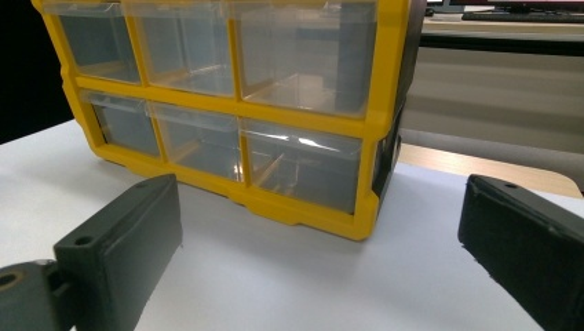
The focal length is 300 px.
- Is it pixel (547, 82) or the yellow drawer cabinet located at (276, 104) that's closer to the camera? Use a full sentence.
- Looking at pixel (547, 82) and the yellow drawer cabinet located at (276, 104), what sits nearer the lens is the yellow drawer cabinet located at (276, 104).
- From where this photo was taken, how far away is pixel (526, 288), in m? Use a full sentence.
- From where the picture was taken, pixel (526, 288) is about 0.07 meters away.
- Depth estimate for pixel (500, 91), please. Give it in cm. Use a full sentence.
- Looking through the camera, pixel (500, 91) is about 128 centimeters away.
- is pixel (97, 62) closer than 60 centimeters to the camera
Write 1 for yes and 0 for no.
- 1
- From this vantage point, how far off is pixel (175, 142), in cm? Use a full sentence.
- In camera coordinates, pixel (175, 142) has a depth of 35 centimeters.
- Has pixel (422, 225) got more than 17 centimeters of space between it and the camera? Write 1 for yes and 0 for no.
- 1
